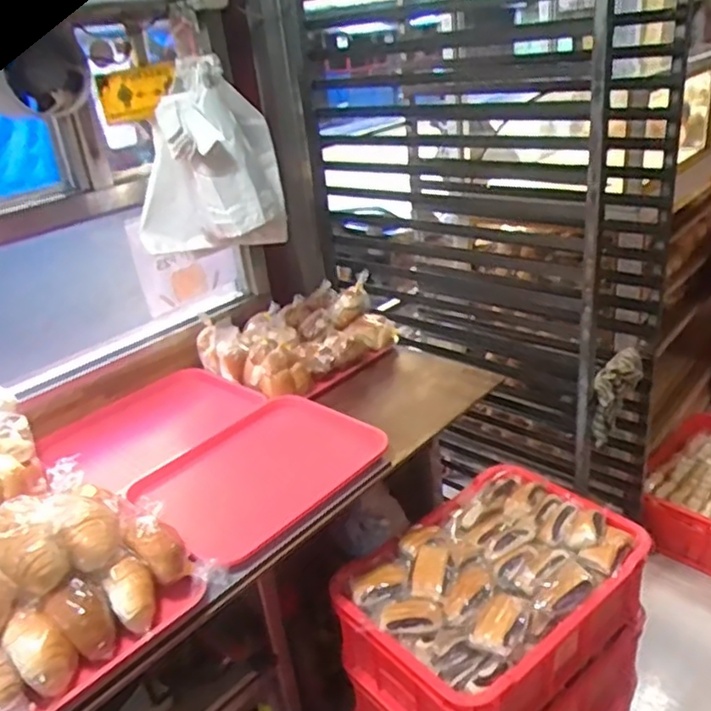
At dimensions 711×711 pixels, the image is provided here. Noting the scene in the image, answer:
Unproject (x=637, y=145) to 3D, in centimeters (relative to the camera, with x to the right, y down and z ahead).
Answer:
(65.0, -48.4, 153.9)

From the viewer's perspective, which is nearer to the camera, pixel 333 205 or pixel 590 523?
pixel 590 523

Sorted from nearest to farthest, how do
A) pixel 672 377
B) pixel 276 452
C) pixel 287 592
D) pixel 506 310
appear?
pixel 276 452 → pixel 287 592 → pixel 506 310 → pixel 672 377

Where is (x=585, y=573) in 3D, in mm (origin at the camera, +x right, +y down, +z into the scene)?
(391, 372, 1139)

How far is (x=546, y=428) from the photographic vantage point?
2.082 m

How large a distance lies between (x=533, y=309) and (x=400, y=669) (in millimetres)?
1097

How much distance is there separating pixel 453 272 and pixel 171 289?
855 mm

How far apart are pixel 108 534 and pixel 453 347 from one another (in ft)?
4.574

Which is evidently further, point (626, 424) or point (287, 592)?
point (626, 424)

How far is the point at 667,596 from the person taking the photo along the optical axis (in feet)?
5.664

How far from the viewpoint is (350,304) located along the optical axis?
64.10 inches

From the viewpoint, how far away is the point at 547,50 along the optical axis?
8.424 ft

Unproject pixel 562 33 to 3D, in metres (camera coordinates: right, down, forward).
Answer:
(0.799, -1.246, 2.586)

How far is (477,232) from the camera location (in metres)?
1.967

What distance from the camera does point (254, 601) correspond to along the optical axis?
120.3 centimetres

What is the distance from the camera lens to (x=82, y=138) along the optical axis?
127.0 cm

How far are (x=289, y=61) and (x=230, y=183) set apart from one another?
490 millimetres

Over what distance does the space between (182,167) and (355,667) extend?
0.981m

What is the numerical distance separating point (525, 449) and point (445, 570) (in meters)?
1.053

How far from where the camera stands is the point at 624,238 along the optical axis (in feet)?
5.363

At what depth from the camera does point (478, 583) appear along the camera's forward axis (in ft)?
3.782

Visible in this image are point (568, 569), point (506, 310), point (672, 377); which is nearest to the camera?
point (568, 569)

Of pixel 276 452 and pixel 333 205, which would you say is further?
pixel 333 205
